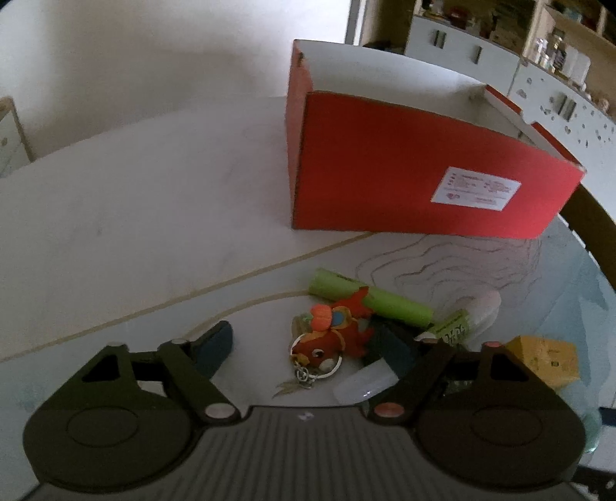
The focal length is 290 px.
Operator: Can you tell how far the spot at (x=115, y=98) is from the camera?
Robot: Around 699 mm.
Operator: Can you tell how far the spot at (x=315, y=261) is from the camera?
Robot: Around 200 mm.
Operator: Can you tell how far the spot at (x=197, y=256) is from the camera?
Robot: Around 193 mm.
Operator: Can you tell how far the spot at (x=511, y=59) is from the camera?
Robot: Around 1130 mm.
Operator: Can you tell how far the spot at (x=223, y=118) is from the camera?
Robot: Around 329 mm.
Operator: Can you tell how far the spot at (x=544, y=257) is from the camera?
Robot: Around 235 mm.
